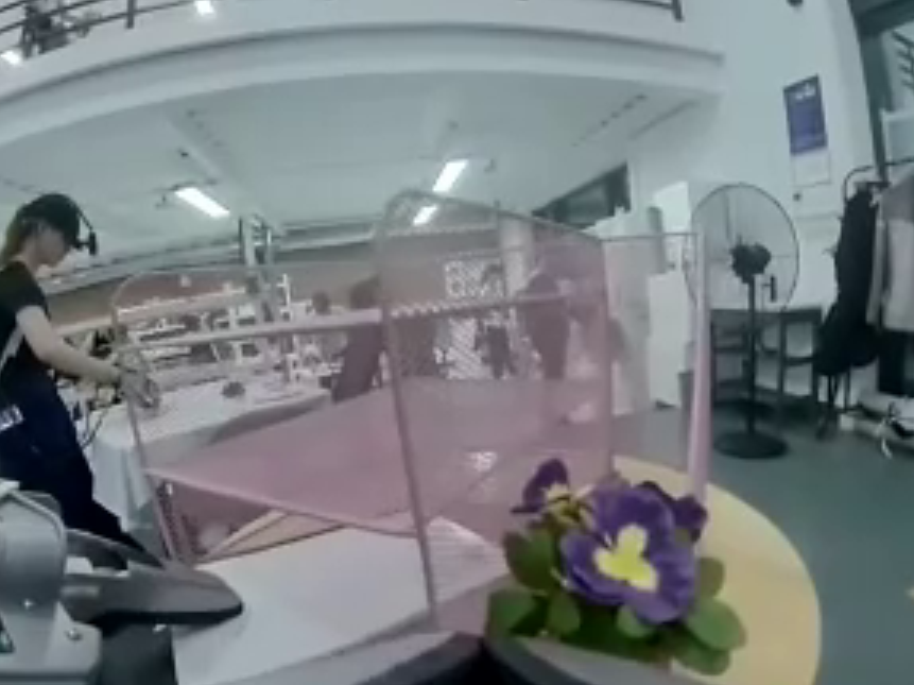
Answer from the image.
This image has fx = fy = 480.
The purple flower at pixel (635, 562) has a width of 52 mm.
